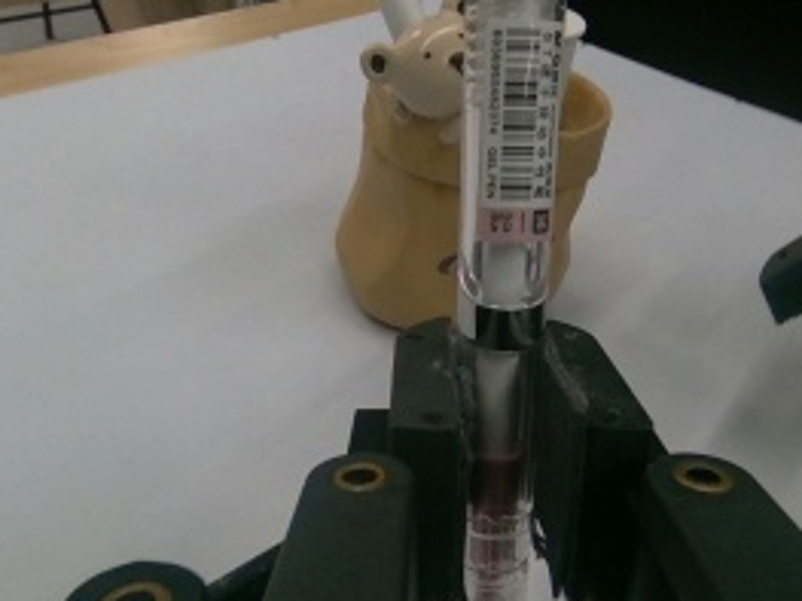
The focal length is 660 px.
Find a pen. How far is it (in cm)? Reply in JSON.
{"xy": [498, 157], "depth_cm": 8.1}
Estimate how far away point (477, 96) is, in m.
0.079
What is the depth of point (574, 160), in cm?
19.9
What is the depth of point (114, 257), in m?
0.247
